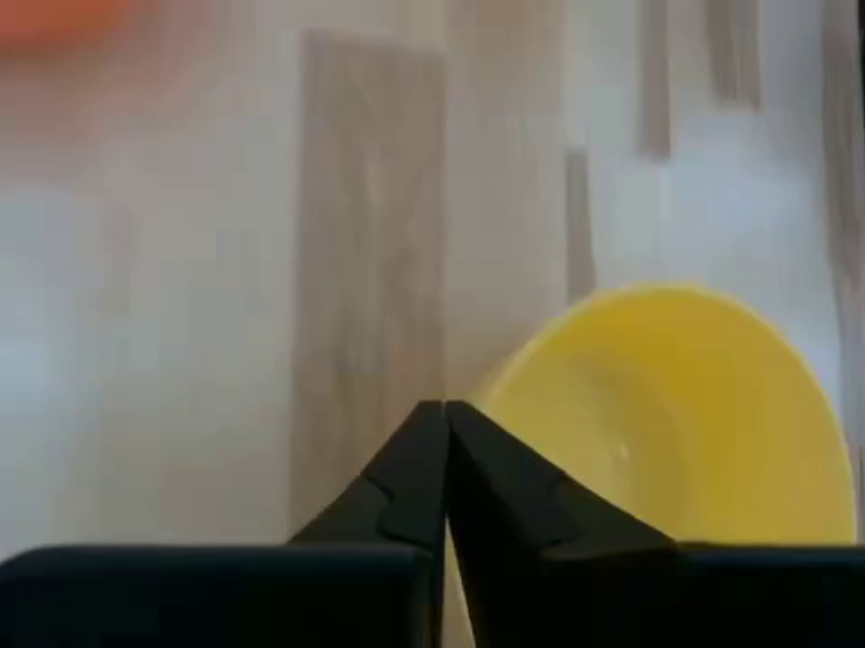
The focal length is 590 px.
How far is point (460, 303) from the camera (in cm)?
19.1
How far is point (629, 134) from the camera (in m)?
0.21
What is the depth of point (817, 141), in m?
0.24
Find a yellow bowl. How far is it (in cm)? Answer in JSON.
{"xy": [660, 393], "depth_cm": 20.0}
